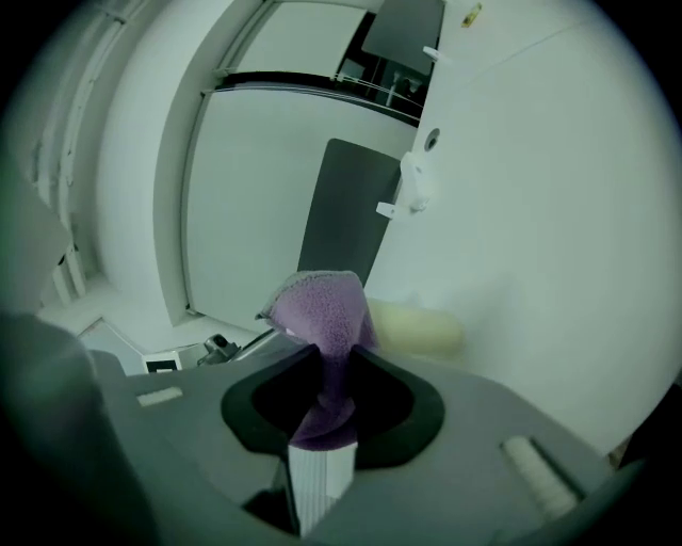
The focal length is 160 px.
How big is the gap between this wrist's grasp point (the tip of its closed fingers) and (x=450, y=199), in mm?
293

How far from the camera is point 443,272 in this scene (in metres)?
0.225

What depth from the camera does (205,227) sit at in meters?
0.663

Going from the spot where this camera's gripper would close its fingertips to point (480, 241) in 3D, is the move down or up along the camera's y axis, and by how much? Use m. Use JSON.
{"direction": "up", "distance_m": 0.089}

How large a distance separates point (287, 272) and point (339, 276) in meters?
0.693

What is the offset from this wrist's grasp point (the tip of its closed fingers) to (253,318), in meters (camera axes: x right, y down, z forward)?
(-0.494, 0.232, 0.757)

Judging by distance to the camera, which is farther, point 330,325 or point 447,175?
point 447,175

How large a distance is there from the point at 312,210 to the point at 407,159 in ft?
1.005

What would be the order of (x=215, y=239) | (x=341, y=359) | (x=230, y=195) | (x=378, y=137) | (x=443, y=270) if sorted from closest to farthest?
1. (x=341, y=359)
2. (x=443, y=270)
3. (x=378, y=137)
4. (x=230, y=195)
5. (x=215, y=239)

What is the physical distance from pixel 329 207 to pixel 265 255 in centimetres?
42.3

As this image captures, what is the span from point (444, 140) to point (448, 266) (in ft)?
0.919

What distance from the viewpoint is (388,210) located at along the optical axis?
0.461 m

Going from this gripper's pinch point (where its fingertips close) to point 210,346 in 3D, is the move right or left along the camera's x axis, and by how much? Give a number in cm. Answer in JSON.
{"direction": "left", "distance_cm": 13.6}

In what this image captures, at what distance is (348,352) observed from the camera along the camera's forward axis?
0.308ft

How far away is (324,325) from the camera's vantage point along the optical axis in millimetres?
97

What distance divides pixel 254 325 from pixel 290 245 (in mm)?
565

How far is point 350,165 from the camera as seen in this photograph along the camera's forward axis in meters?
0.418

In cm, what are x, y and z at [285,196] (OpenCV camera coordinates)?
(-22.4, -30.8, 62.7)

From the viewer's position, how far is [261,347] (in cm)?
12.3

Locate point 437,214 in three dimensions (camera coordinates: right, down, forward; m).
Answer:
(0.185, -0.103, 0.265)

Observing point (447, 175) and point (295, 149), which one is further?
point (295, 149)

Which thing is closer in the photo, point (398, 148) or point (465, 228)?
point (465, 228)

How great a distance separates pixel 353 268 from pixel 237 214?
1.897ft

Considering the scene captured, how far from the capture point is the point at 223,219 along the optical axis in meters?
0.652

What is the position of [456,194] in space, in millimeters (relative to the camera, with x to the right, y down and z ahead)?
(195, -124, 217)

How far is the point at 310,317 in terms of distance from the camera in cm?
10.0

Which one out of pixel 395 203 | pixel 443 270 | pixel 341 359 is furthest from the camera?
pixel 395 203
